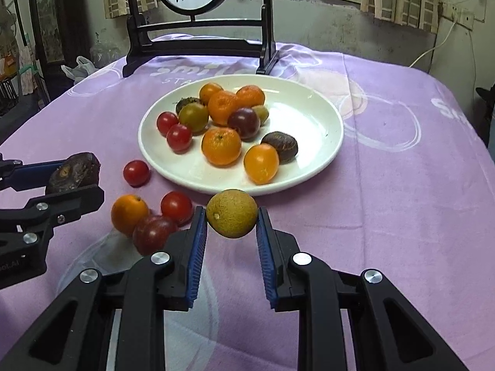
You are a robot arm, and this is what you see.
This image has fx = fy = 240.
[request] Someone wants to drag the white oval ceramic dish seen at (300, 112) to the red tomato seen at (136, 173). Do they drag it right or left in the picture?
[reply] Left.
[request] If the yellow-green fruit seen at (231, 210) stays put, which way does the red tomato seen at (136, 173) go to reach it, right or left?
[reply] Right.
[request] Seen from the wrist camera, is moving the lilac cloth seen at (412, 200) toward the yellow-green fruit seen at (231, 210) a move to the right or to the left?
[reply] Left.
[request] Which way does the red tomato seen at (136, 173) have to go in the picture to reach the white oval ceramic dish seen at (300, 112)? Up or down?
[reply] Up.
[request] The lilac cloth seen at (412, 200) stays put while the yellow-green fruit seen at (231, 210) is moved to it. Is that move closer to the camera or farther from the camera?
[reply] Farther.
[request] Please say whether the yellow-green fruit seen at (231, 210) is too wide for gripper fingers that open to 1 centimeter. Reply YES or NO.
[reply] YES.
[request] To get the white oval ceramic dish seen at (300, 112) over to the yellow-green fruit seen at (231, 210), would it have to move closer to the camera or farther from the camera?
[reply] Closer.
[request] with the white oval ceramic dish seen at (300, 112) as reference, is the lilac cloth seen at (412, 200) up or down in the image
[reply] Down.
